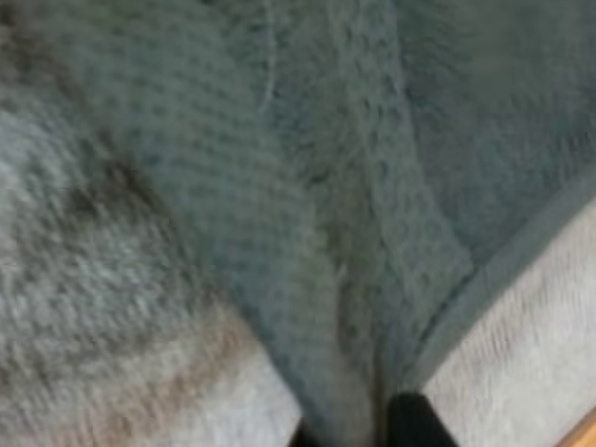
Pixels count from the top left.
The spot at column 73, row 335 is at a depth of 13.2 centimeters.
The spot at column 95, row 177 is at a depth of 12.7 centimeters.
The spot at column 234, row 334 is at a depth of 12.8 centimeters.
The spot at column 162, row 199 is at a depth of 10.3 centimeters.
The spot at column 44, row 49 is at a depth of 9.3 centimeters.
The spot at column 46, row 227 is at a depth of 12.5 centimeters.
